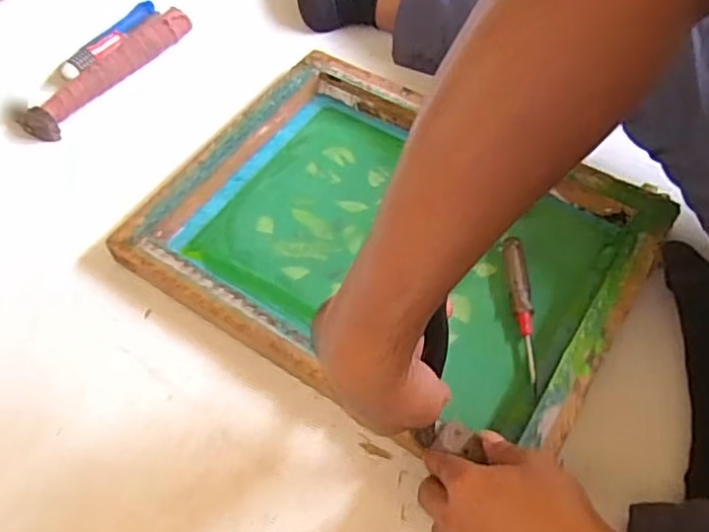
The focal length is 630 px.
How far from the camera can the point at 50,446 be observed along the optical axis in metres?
0.538

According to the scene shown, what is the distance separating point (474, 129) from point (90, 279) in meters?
0.481

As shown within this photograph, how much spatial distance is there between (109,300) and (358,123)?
0.343 m

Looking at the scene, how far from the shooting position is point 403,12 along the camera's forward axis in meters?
0.773

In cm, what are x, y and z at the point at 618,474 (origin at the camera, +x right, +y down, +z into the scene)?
(21.2, 16.7, 51.4)

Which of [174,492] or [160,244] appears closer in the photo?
[174,492]

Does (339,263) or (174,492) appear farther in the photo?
(339,263)

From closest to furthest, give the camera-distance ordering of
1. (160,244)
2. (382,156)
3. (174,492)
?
(174,492)
(160,244)
(382,156)

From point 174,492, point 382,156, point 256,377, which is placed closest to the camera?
point 174,492

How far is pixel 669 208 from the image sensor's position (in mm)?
630

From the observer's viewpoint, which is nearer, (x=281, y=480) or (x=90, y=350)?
(x=281, y=480)

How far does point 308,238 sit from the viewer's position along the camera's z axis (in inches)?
25.82

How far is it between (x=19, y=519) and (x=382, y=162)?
1.588ft

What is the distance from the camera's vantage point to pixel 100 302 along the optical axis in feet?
2.020

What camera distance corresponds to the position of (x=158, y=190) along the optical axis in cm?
65.0

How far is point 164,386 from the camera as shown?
0.570 m

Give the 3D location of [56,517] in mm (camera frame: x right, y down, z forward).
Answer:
(-237, 200, 497)

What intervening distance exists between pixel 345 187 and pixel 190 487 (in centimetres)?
34.4

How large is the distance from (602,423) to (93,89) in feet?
2.190

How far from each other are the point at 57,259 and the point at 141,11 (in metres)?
0.385

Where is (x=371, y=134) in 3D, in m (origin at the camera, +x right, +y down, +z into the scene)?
(0.019, -0.153, 0.730)

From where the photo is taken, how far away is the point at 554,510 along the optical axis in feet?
1.254

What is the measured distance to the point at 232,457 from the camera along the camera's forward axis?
0.530 meters
